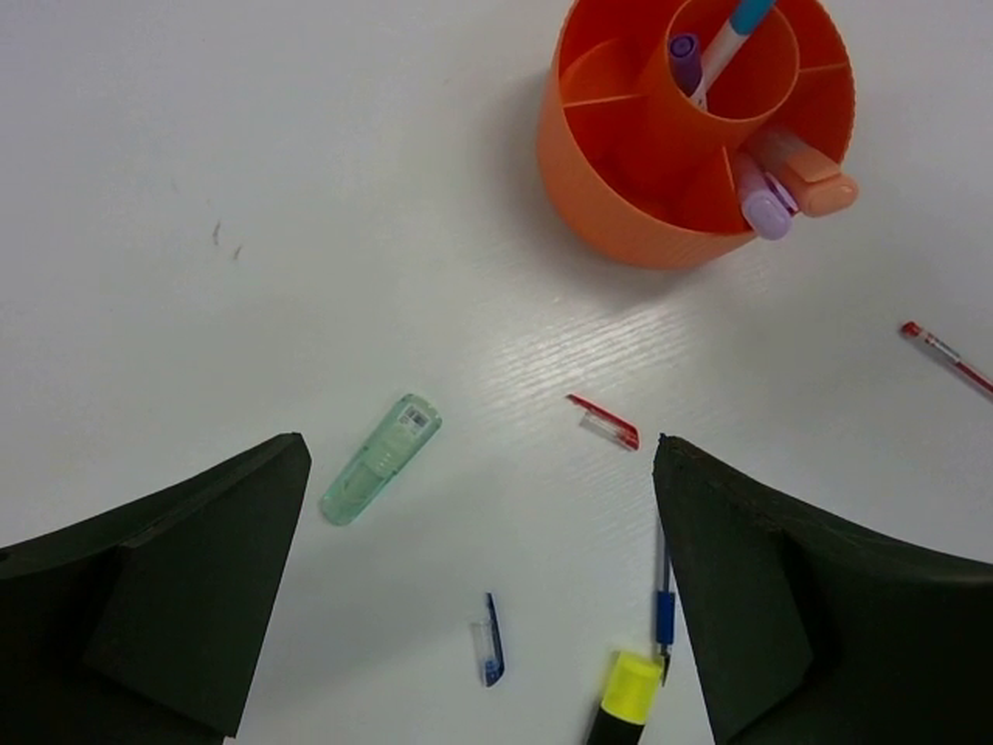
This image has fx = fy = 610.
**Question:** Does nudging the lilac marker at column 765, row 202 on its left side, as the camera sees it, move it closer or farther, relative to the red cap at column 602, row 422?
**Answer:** farther

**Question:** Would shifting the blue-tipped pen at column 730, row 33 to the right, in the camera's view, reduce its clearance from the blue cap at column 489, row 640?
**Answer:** no

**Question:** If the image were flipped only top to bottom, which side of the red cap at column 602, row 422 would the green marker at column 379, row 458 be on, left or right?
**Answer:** left

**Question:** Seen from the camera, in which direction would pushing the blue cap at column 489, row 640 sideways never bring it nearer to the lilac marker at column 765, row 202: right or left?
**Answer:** left

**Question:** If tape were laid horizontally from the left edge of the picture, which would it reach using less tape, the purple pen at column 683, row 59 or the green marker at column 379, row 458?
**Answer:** the green marker

